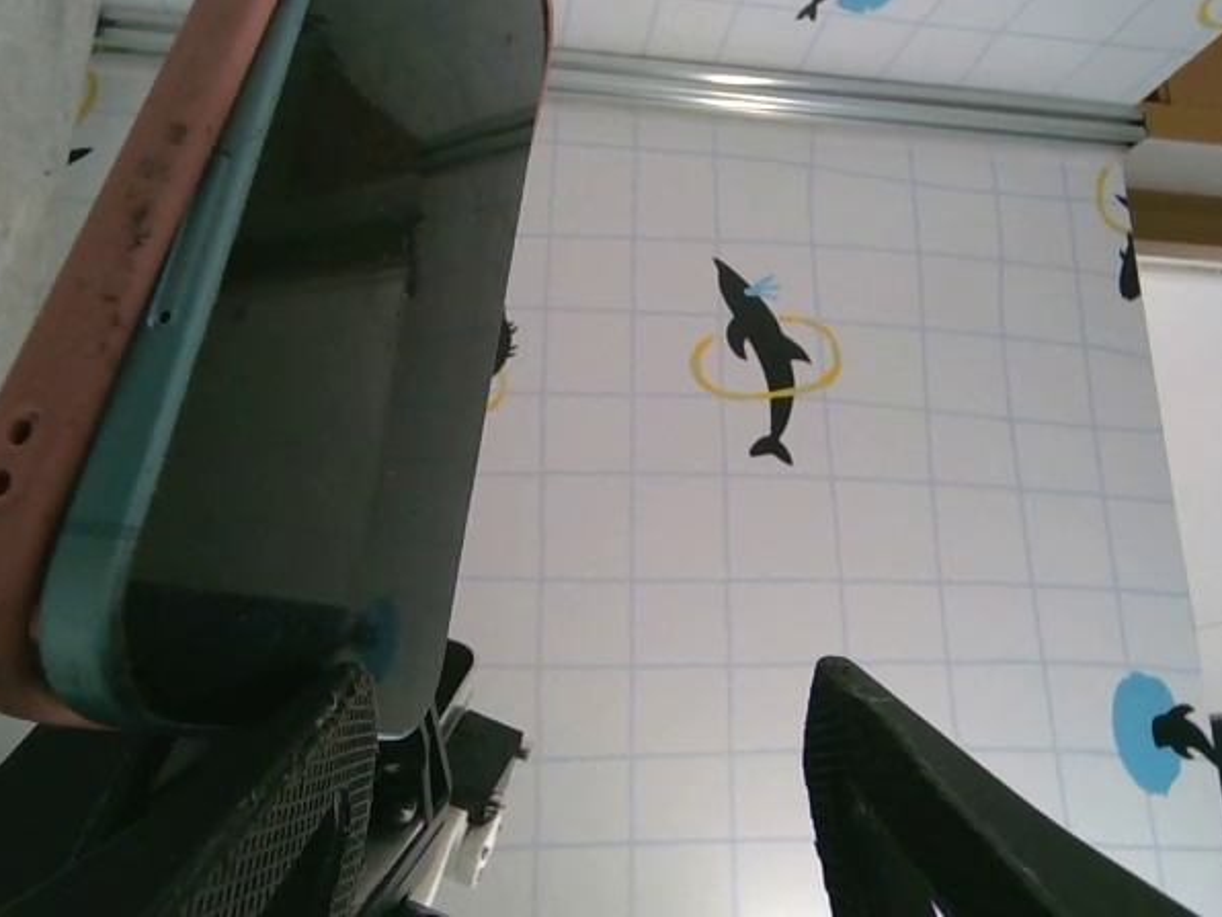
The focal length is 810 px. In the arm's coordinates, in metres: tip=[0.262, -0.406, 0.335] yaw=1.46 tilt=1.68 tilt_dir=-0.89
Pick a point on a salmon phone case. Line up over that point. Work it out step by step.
Salmon phone case: at (52, 421)
Where the gripper would land: (264, 707)
Error right in the image ≈ 0.028 m (measured in the arm's xy plane; from this camera angle, the point appears left of the landing spot)
Error up in the image ≈ -0.025 m (measured in the arm's xy plane; from this camera angle, the point appears above the landing spot)
Image right, in the arm's axes = (cos(yaw), sin(yaw)) = (cos(1.46), sin(1.46)) = (0.111, 0.994)
Image up, in the arm's axes = (-sin(yaw), cos(yaw)) = (-0.994, 0.111)
Move = error right · image right + error up · image up = 0.028 · (0.111, 0.994) + (-0.025) · (-0.994, 0.111) = (0.028, 0.025) m
Goal = tip + move = (0.262, -0.406) + (0.028, 0.025) = (0.290, -0.381) m
Distance to move = √(0.028² + 0.025²) = 0.038 m
Lined up before moving (within 0.02 m)? 0.038 ≥ 0.02, so no
